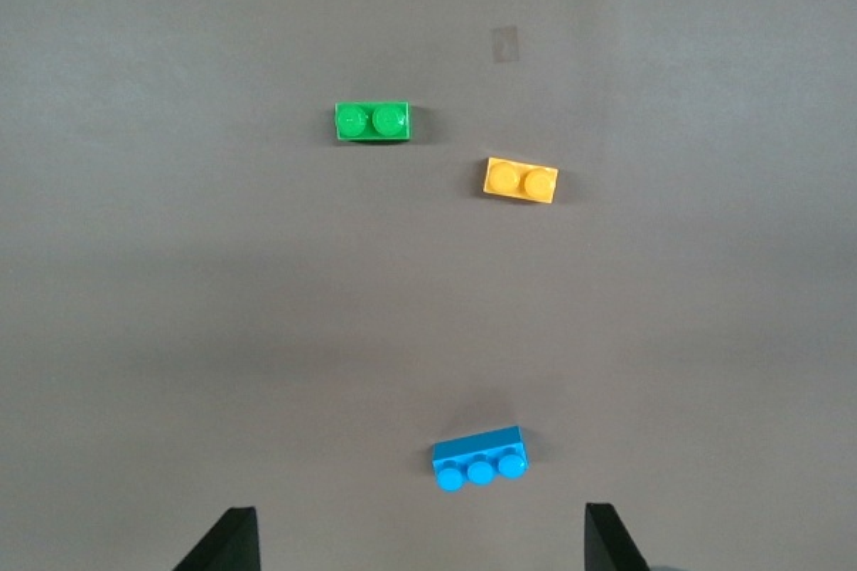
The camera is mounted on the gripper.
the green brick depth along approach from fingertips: 0.31 m
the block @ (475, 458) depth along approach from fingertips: 0.38 m
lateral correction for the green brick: 0.06 m to the left
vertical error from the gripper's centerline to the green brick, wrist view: 0.19 m up
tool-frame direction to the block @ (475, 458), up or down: down
